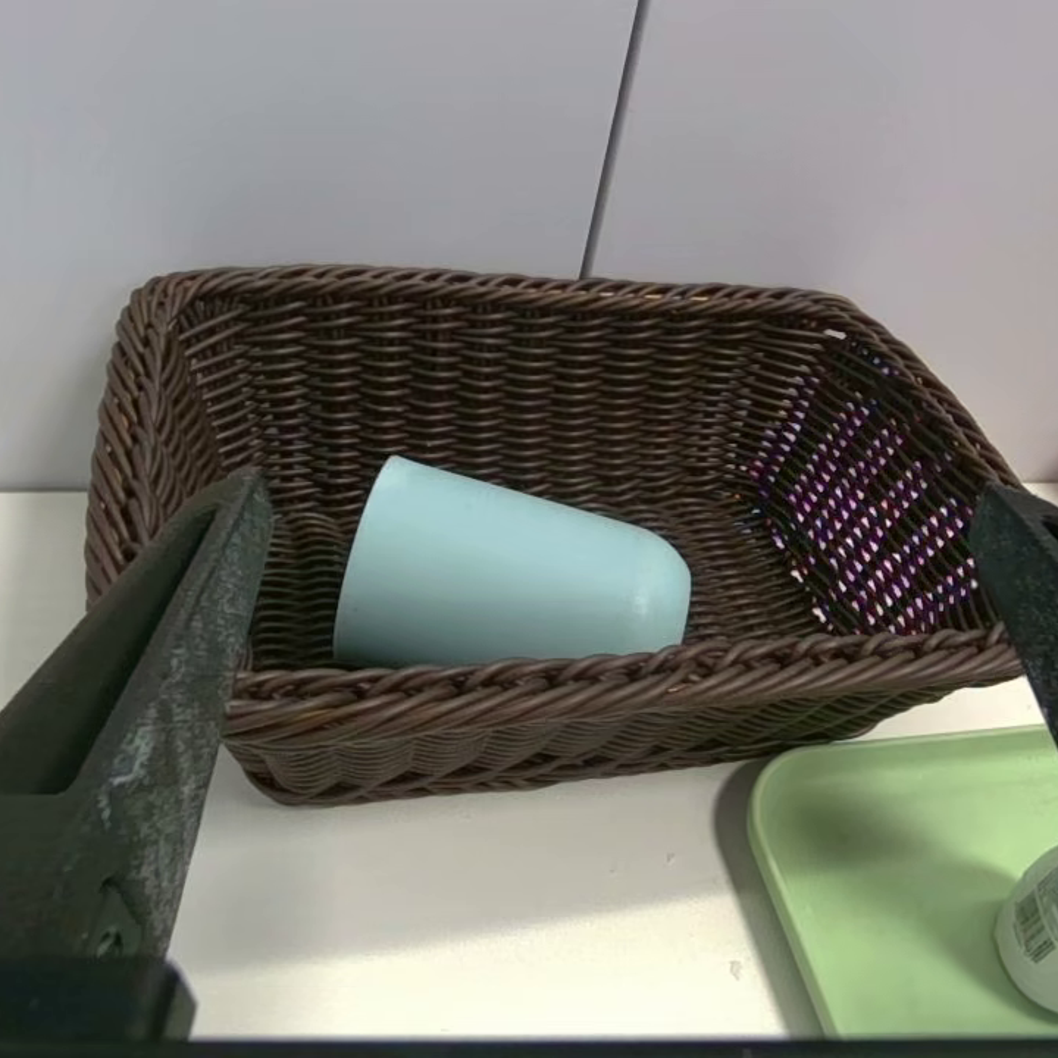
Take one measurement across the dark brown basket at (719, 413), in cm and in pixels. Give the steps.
Real size ≈ 18.7 cm
Opposite edges: (545, 280), (557, 781)
Size in the image = √((557 - 545)² + (781 - 280)²) = 501 px
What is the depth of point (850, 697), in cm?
26.7
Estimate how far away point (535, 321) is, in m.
0.370
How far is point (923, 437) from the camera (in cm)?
35.9
